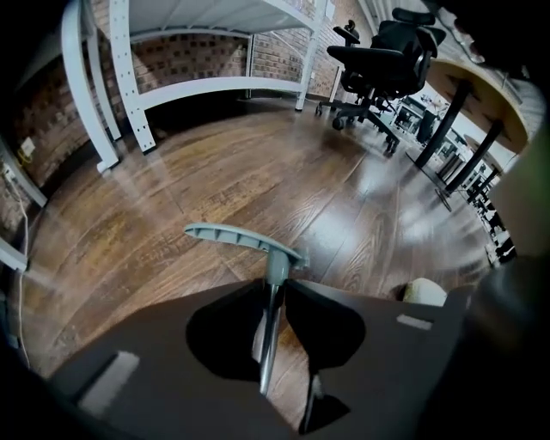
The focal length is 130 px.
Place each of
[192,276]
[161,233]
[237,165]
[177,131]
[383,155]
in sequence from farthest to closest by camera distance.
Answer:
[383,155], [177,131], [237,165], [161,233], [192,276]

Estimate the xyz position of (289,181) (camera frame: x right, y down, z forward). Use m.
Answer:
(0.031, -0.079, 0.272)

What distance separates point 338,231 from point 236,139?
0.391 metres

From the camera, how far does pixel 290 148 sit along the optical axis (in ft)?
1.199

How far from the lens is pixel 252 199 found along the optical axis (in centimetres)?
23.1

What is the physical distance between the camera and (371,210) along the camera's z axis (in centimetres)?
25.7

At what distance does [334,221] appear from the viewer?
0.740 ft

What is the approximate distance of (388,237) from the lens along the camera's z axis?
219 millimetres

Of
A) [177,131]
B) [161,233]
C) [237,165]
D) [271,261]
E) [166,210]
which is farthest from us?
[177,131]

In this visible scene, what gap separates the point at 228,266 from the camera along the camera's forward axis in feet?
0.532

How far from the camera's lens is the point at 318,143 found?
0.419 m

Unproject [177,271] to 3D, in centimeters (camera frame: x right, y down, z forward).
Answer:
(-13.4, 7.4, 14.7)

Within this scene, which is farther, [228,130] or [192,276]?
[228,130]

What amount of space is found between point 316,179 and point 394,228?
0.711 ft

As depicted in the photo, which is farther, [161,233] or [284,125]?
[284,125]

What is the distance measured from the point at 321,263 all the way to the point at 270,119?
665mm

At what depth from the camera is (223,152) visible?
1.034ft

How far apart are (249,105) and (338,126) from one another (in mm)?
615

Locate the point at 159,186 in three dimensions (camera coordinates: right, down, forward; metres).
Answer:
(-0.256, -0.072, 0.228)

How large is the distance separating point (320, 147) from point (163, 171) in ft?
1.572

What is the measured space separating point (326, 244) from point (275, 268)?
0.391 feet

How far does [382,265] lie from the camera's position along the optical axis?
0.183 m
